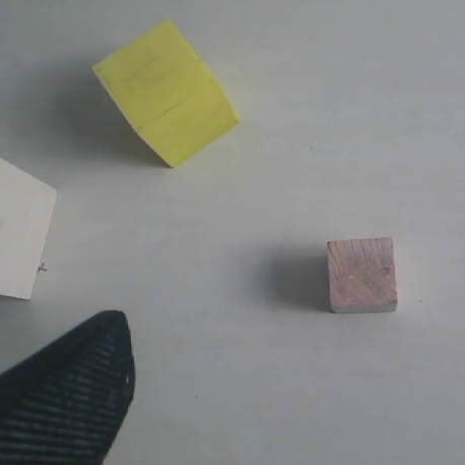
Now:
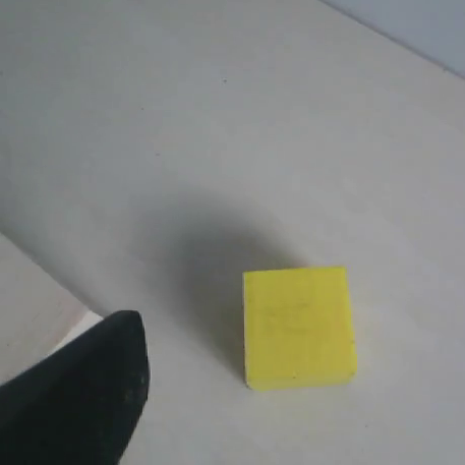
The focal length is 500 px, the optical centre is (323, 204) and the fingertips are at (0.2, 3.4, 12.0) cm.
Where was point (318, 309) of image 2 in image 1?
[164, 57]
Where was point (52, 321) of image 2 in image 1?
out of view
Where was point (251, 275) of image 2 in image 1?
[100, 64]
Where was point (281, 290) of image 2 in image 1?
[128, 61]
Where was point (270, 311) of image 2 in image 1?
[126, 80]
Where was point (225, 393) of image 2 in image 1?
[152, 182]
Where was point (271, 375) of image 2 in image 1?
[152, 117]
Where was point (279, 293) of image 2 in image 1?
[127, 64]
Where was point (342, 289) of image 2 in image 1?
[175, 32]
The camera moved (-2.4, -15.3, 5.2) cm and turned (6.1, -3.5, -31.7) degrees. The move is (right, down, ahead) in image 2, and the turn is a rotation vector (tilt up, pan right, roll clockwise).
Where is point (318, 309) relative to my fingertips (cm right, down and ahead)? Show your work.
Match in image 1: (164, 57)
Lens distortion: small
Corrected for the turn = (164, 57) rotated by (-6.1, 3.5, 31.7) degrees = (282, 62)
Disparity in y = 62 - 309 = -247 px
Pixels from centre = 62 - 204 = -142 px
Depth = (focal length · move down - pixels from centre · move ahead) / disparity = (500 · (-15.3) - (-142) · 5.2) / (-247) = (-7650 - (-738.4)) / (-247) = -6911.6 / (-247) = 28.0 cm
Right of the camera = (x - centre x) · depth / focal length = (318 - 323) · 28.0 / 500 = -0.3 cm
Down from the camera = (y - centre y) · depth / focal length = (309 - 204) · 28.0 / 500 = 5.9 cm
Offset = (right, down, depth) - fingertips = (-0.3, 5.9, 28.0) - (0.2, 3.4, 12.0) = (-0.5, 2.5, 16.0) cm
Would closing now pinch that exact spot? no
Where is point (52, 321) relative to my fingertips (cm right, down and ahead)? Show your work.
Match in image 1: out of view, so can't triangulate
Depth ≈ 25.5 cm
Right of the camera ≈ -13.6 cm
Down from the camera ≈ 5.9 cm
Offset = (right, down, depth) - fingertips = (-13.6, 5.9, 25.5) - (0.2, 3.4, 12.0) = (-13.8, 2.5, 13.5) cm
Would closing now pinch that exact spot? no
